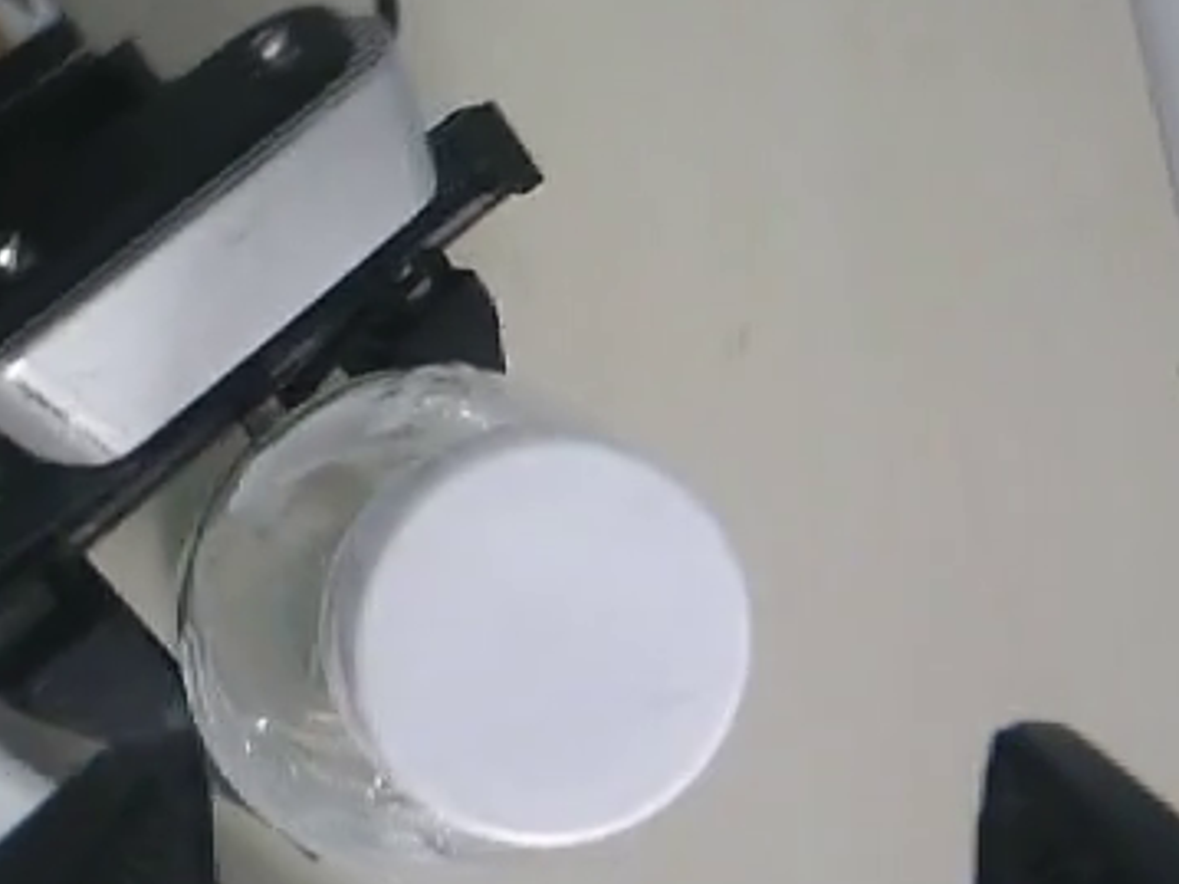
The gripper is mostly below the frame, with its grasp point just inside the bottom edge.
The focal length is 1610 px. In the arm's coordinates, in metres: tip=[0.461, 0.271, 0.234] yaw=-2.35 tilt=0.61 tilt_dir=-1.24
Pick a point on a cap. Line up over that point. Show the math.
Cap: at (533, 606)
Where the gripper would land: (484, 820)
Gap right in the image ≈ 0.003 m
Gap up in the image ≈ 0.020 m
Image right, in the arm's axes = (cos(yaw), sin(yaw)) = (cos(-2.35), sin(-2.35)) = (-0.703, -0.711)
Image up, in the arm's axes = (-sin(yaw), cos(yaw)) = (0.711, -0.703)
Move = gap right × image right + gap up × image up = 0.003 × (-0.703, -0.711) + 0.020 × (0.711, -0.703) = (0.012, -0.016) m
Target = tip + move = (0.461, 0.271) + (0.012, -0.016) = (0.473, 0.255) m
Distance to move = √(0.012² + (-0.016)²) = 0.02000 m
Lined up before moving (within 0.02 m)? 0.02000 ≥ 0.02, so no
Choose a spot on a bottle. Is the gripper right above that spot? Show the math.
Bottle: at (467, 626)
Where the gripper would land: (484, 820)
Gap right in the image ≈ -0.003 m
Gap up in the image ≈ 0.017 m
Image right, in the arm's axes = (cos(yaw), sin(yaw)) = (cos(-2.35), sin(-2.35)) = (-0.703, -0.711)
Image up, in the arm's axes = (-sin(yaw), cos(yaw)) = (0.711, -0.703)
Move = gap right × image right + gap up × image up = -0.003 × (-0.703, -0.711) + 0.017 × (0.711, -0.703) = (0.014, -0.010) m
Target = tip + move = (0.461, 0.271) + (0.014, -0.010) = (0.475, 0.261) m
Distance to move = √(0.014² + (-0.010)²) = 0.017 m
Lined up (within 0.02 m)? 0.017 < 0.02, so yes
